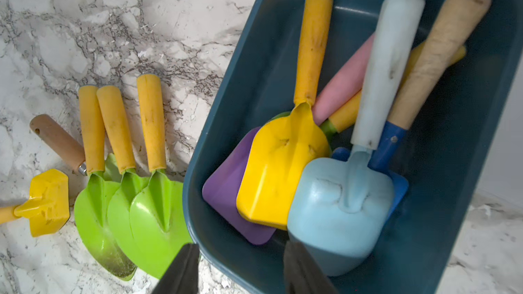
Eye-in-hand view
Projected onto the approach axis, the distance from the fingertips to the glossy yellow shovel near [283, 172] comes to 8.9 centimetres.
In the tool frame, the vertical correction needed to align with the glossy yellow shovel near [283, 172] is 2.5 centimetres down.
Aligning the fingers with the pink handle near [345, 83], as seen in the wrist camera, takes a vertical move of 3.4 centimetres up.
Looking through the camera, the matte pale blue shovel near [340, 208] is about 17.1 centimetres away.
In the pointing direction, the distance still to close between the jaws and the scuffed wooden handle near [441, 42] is 9.6 centimetres.
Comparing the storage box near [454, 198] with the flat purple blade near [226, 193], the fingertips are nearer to the flat purple blade.
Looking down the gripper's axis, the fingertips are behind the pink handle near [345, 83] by 12.0 centimetres.
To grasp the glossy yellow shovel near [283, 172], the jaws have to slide right.
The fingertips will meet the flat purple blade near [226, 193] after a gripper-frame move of 0.9 centimetres left, 4.7 centimetres down and 9.1 centimetres forward.
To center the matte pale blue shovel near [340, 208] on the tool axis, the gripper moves 7.6 centimetres right and 3.8 centimetres down.
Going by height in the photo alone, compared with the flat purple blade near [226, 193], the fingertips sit lower.
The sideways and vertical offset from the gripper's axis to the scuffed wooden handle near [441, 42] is 13.2 centimetres right and 6.6 centimetres up.
